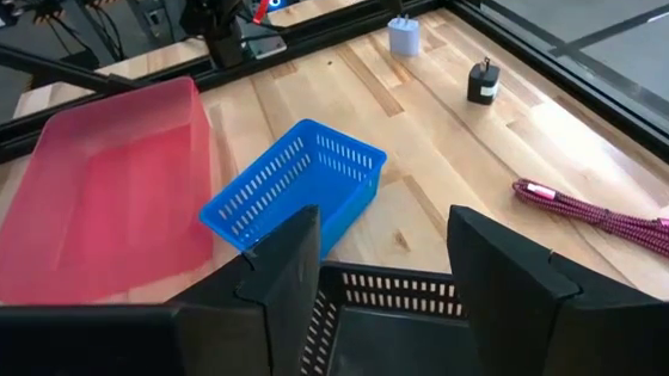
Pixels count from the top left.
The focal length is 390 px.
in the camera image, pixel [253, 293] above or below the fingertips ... below
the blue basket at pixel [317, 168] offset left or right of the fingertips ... 0.05 m to the left
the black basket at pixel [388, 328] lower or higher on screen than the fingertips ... lower
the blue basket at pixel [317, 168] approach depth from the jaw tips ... 0.32 m
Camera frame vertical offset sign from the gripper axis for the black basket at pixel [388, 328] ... down
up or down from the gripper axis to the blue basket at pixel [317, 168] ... down
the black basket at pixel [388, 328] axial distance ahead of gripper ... 0.15 m
